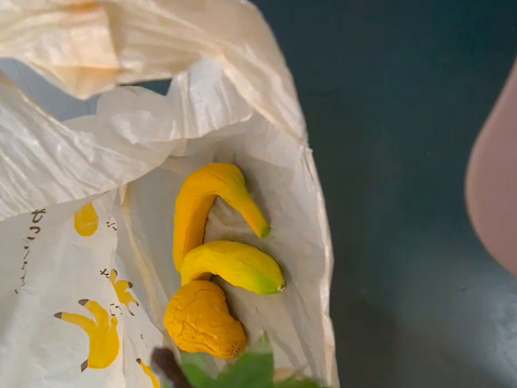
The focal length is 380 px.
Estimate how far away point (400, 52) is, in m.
0.18
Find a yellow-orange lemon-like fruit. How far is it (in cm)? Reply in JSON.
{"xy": [203, 318], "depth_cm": 36.2}
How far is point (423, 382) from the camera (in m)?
0.20
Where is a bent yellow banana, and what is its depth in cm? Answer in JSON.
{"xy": [194, 216], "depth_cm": 37.9}
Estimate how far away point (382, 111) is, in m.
0.20
